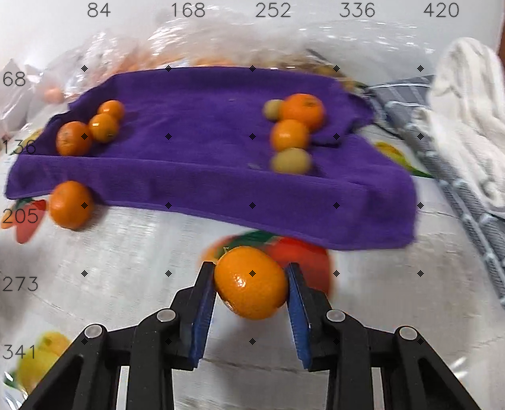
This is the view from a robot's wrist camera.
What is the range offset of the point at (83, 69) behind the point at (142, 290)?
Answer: 17.2 centimetres
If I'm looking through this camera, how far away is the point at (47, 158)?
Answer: 16.3 centimetres
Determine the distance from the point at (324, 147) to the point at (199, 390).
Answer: 20.7 centimetres
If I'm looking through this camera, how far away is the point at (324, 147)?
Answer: 21.1 centimetres
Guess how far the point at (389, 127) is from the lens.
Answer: 26.2 centimetres
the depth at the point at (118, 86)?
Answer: 29.6 centimetres
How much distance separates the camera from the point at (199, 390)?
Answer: 9.6 centimetres
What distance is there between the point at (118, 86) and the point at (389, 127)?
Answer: 38.0 centimetres
